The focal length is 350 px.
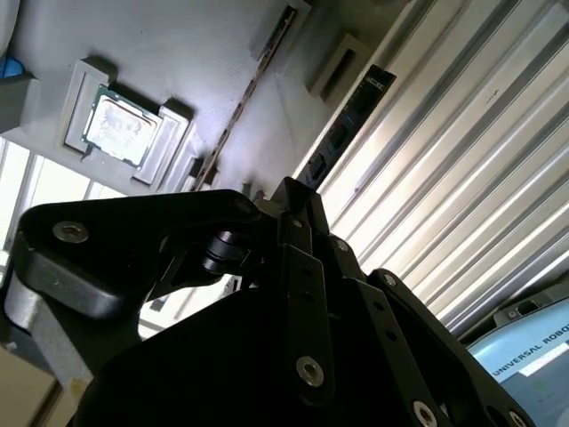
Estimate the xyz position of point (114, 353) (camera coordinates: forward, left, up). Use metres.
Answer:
(0.065, 0.032, -0.026)

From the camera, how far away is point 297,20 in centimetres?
17.1

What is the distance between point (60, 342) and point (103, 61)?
0.590ft

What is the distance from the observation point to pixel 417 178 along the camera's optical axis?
0.245 m

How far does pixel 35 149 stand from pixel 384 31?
223 millimetres

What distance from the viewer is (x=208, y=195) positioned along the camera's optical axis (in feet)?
0.356

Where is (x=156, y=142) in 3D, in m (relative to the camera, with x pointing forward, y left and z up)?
(0.209, 0.076, 0.042)

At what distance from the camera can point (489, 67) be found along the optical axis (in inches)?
8.22

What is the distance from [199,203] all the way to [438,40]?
17.9 centimetres

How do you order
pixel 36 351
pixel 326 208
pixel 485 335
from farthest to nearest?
pixel 485 335 > pixel 326 208 > pixel 36 351

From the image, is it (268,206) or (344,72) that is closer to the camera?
(268,206)

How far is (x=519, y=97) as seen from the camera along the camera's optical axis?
0.218m

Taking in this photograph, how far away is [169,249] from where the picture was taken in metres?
0.091

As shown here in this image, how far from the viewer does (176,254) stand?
0.094 meters

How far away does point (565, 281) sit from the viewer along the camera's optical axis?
290mm

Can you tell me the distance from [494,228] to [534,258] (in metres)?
0.052

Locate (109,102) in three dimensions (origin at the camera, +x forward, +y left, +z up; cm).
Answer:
(19.6, 9.8, 6.2)

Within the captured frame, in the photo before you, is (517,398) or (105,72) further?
(517,398)

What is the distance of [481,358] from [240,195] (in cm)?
27.7

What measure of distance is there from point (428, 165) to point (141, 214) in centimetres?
20.6

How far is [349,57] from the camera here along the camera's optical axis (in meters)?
0.179

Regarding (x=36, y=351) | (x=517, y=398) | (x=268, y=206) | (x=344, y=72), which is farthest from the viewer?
(x=517, y=398)

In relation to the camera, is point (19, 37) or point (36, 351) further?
point (19, 37)
